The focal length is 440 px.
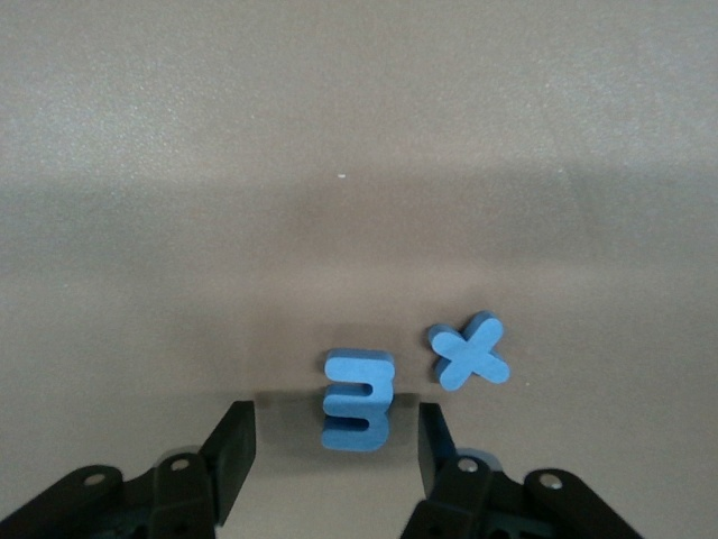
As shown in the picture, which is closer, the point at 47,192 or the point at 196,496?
the point at 196,496

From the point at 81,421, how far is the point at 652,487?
219 millimetres

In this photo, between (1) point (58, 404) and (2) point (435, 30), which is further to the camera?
(1) point (58, 404)

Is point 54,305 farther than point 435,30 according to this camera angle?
Yes

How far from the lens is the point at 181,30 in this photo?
13.0 centimetres

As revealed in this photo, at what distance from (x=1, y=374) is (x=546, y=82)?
0.695 ft

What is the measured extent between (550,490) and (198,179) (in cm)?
13.3

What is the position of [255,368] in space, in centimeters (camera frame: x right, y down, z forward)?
(-3.9, 3.4, 15.6)

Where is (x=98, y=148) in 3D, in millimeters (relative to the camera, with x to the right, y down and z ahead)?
(-84, -40, 138)

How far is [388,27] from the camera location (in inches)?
5.09

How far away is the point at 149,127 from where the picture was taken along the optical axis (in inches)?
5.36

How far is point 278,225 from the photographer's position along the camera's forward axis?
0.143 m

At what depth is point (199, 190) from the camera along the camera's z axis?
14.1 centimetres

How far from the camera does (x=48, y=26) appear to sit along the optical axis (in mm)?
129

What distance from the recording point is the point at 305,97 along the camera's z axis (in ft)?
0.439

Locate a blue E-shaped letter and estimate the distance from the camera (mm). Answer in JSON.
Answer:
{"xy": [357, 399], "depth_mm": 150}

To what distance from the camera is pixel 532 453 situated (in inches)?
6.45

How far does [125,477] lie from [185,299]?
0.258ft
